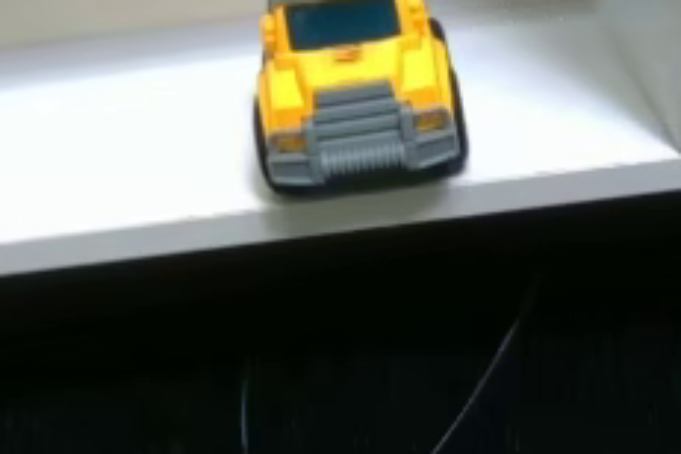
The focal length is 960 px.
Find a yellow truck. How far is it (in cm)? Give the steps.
Location: (358, 86)
Endpoints: (263, 58), (444, 35)
Apparent size = √((444 - 263)² + (58 - 35)²) = 182 px
True size ≈ 5.4 cm
Depth = focal length · true size / apparent size = 960 · 5.4 / 182 = 28.5 cm
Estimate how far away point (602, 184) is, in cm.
30.1
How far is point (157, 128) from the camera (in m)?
0.357
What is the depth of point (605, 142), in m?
0.309
